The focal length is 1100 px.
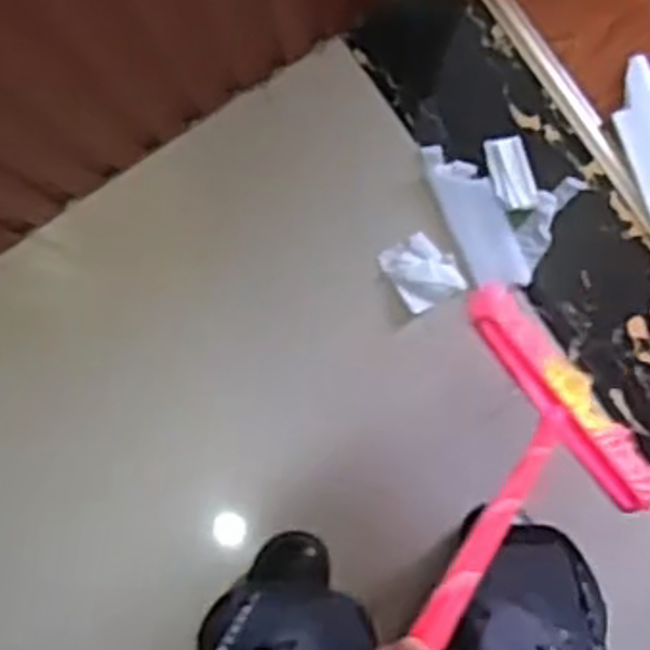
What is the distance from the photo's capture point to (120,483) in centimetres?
170.9

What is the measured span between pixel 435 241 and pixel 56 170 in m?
0.50

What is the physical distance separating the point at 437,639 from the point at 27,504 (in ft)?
3.68

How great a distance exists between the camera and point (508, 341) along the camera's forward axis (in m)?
1.27

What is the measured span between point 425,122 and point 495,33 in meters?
0.16

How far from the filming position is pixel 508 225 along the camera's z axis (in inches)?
57.70

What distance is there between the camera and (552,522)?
1354 mm

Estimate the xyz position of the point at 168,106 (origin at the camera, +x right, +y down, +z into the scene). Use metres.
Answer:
(-0.192, -0.269, 1.350)

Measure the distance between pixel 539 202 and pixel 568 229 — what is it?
0.05m

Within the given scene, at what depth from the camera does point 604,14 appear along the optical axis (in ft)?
5.03

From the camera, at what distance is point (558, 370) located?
132.2 cm

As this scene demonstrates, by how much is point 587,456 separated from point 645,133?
480 mm

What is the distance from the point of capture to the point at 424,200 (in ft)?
4.86

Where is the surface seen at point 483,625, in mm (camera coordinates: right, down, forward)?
(134, 252, 935)

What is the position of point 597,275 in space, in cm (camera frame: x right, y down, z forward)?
(36.8, -6.6, 146.6)

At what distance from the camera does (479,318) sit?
1.29 meters

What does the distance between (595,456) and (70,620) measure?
2.932ft

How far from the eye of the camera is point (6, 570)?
171.8 cm
